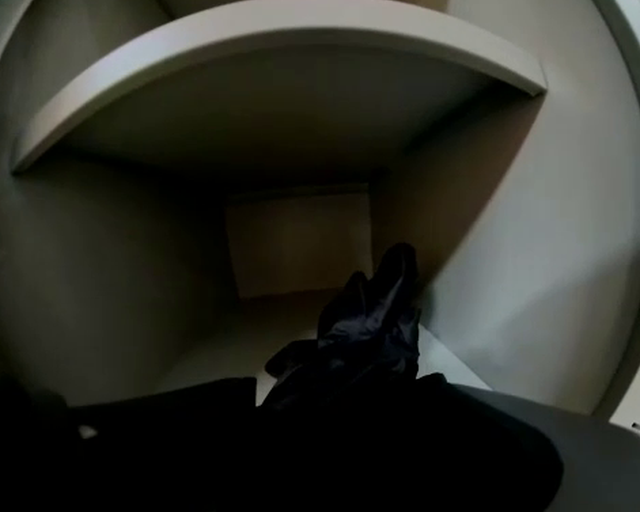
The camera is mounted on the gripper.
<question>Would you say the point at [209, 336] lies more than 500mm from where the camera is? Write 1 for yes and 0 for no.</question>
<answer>0</answer>
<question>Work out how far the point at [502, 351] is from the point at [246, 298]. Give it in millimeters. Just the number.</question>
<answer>432</answer>
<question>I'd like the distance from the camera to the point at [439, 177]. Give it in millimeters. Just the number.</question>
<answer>162</answer>
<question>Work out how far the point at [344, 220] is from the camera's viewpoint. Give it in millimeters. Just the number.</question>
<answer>407</answer>
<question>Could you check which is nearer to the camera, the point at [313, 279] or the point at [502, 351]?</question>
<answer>point at [502, 351]</answer>
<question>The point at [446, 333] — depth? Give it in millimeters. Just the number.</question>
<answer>165</answer>
